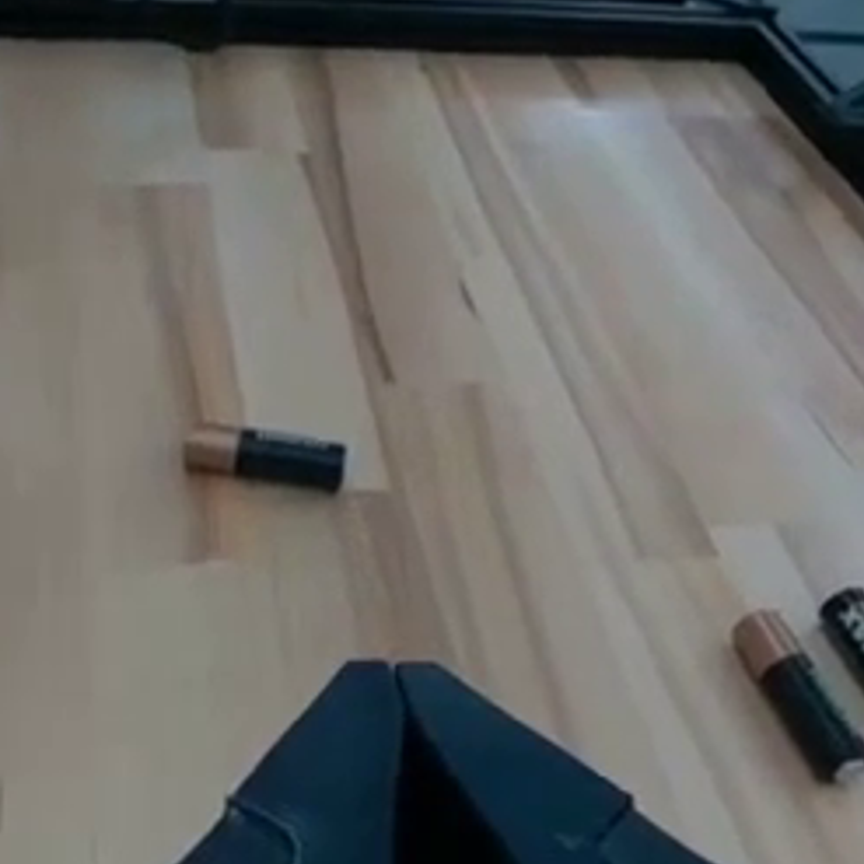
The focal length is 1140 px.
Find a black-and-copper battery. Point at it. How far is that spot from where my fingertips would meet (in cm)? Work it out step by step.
Where the fingertips would meet: at (381, 712), depth ≈ 10.9 cm
Black-and-copper battery: at (764, 638), depth ≈ 30.8 cm
Forward = object depth − fingertip depth = 30.8 − 10.9 = 19.9 cm
Right of the fingertips ≈ 12.3 cm
Down from the fingertips ≈ 1.4 cm
Total distance = √(forward² + right² + down²) = √(19.9² + 12.3² + 1.4²) = 23.4 cm
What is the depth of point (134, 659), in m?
0.297
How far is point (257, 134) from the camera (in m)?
0.494
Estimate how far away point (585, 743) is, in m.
0.291
